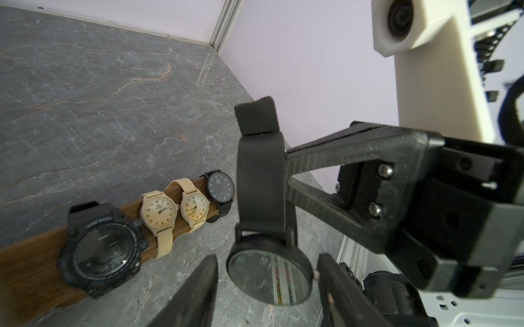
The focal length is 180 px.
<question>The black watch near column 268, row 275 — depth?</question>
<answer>3.2 inches</answer>
